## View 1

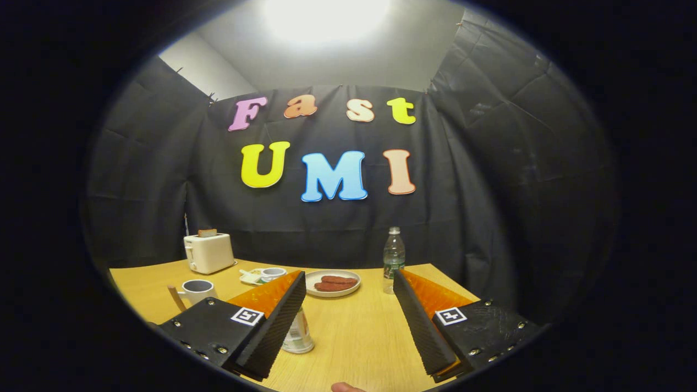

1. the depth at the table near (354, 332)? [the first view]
around 25.7 centimeters
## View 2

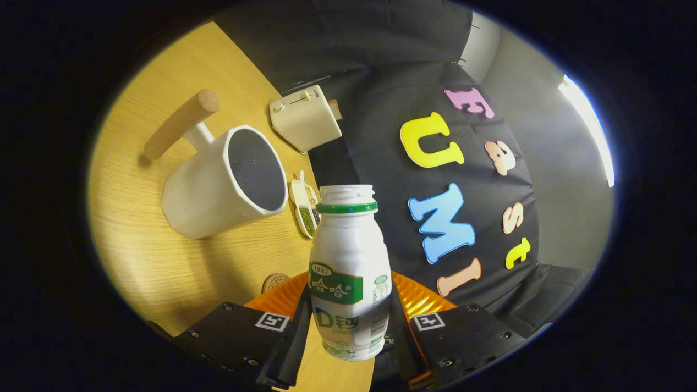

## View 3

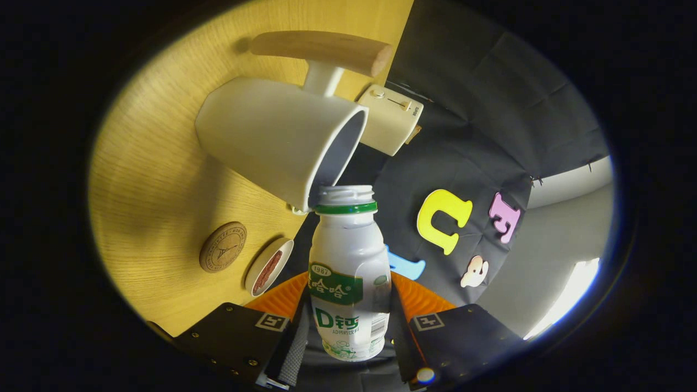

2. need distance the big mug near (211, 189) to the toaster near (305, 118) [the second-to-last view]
around 39.1 centimeters
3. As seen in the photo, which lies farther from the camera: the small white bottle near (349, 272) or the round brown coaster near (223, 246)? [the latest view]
the round brown coaster
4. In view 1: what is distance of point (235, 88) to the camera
around 122.5 centimeters
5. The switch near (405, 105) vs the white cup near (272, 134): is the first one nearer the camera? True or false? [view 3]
false
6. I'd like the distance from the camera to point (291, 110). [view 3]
around 7.2 centimeters
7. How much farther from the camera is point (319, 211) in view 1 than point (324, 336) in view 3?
78.0 centimeters
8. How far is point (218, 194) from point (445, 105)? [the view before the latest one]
around 100.6 centimeters
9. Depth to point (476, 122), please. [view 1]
around 72.7 centimeters
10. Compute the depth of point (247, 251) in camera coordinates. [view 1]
around 82.1 centimeters
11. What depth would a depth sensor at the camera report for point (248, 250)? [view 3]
around 28.3 centimeters
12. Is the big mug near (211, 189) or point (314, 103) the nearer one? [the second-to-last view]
the big mug near (211, 189)
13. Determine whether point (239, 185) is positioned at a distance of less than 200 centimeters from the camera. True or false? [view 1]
true
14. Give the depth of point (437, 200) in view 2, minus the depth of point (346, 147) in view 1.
-23.5 centimeters
